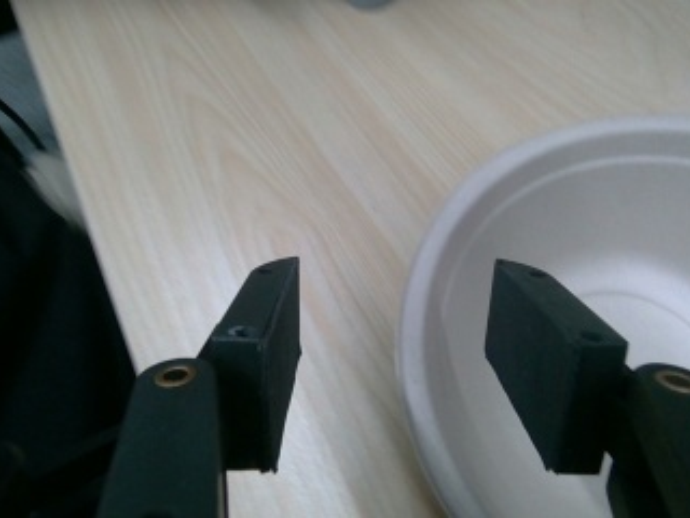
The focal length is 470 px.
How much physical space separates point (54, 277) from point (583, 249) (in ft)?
0.887

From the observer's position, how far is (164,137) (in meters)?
0.223

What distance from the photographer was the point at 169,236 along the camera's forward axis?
198mm

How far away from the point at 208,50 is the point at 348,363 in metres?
0.182

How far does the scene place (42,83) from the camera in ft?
0.840

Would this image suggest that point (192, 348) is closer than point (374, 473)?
No

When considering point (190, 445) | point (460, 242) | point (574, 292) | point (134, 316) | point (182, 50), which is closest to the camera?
point (190, 445)

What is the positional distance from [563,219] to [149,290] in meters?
0.154

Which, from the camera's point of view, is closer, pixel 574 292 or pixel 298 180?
pixel 574 292

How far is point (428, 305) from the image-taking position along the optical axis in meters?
0.120

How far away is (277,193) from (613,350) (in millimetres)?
153

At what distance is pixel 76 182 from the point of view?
220 millimetres

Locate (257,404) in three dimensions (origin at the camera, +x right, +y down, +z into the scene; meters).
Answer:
(-0.014, 0.023, 0.073)

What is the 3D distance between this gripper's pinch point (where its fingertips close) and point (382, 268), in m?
0.063

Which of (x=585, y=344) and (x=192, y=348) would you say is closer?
(x=585, y=344)

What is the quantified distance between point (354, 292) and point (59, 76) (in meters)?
0.212

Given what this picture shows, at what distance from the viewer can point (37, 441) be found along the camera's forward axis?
22.7 centimetres

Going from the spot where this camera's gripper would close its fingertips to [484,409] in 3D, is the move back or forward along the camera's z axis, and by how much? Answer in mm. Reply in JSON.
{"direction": "forward", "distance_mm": 27}

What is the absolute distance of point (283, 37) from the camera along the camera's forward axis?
239mm

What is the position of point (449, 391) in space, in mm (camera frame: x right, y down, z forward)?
(28, 35, 123)

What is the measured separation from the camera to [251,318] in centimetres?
7.8

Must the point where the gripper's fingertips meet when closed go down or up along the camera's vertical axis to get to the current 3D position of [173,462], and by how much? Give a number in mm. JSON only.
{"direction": "down", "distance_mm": 16}

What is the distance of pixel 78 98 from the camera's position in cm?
24.6

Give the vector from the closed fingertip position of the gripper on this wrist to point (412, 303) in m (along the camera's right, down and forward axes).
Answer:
(0.008, 0.005, 0.008)

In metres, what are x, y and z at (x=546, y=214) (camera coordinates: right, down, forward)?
(0.061, -0.013, 0.142)

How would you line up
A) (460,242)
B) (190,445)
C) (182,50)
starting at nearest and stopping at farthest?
(190,445)
(460,242)
(182,50)

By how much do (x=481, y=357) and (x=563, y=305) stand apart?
63 millimetres
